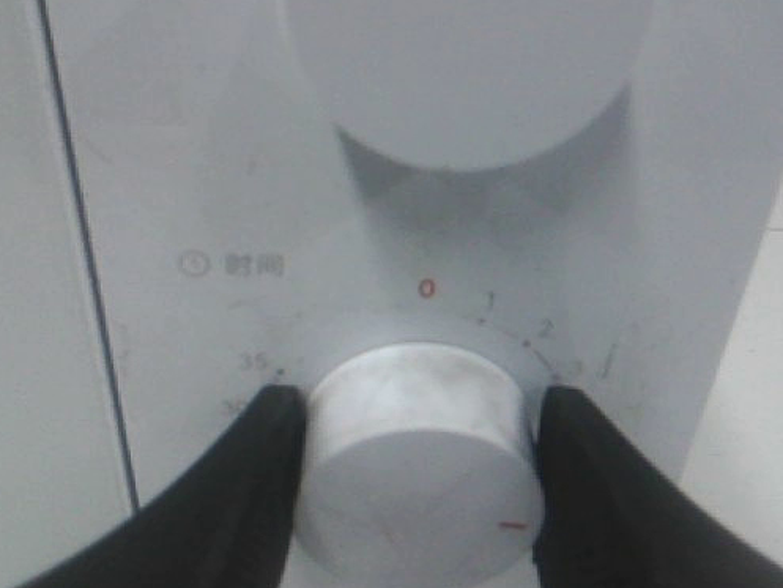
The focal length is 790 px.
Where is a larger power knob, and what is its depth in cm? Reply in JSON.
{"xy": [465, 10], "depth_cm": 7.4}
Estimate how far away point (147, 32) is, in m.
0.09
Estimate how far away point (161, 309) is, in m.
0.11
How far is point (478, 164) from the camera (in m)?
0.08
